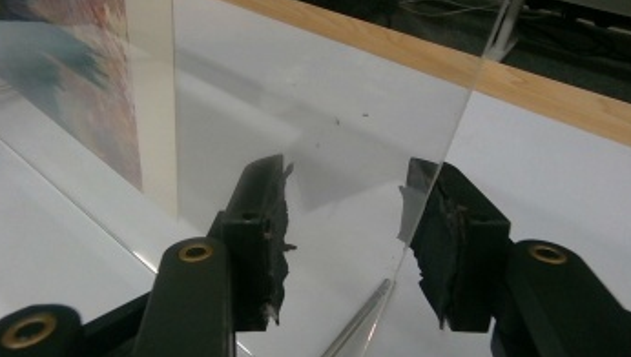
- the point at (x=61, y=239) depth estimate (cm): 21.0
- true distance the point at (x=427, y=228) to the point at (x=61, y=239) (cm): 20.3
- the point at (x=453, y=343) depth value (cm): 17.8
- depth reading for the point at (x=26, y=190) (cm): 23.4
- lens-to-point at (x=569, y=70) distance (cm): 156.8
